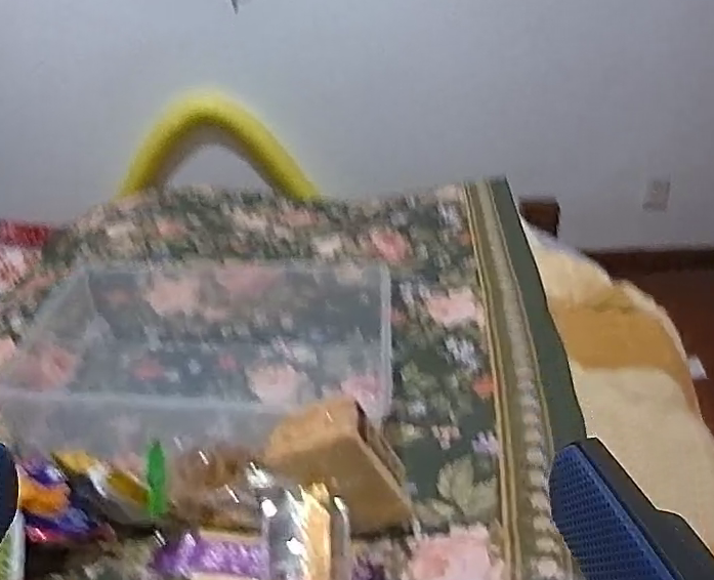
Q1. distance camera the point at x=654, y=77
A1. Around 154 centimetres

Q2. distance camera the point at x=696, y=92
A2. Around 156 centimetres

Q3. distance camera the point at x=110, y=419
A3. Around 36 centimetres

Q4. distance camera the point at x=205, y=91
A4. Around 149 centimetres

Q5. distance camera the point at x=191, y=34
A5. Around 142 centimetres

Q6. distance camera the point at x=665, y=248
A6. Around 180 centimetres

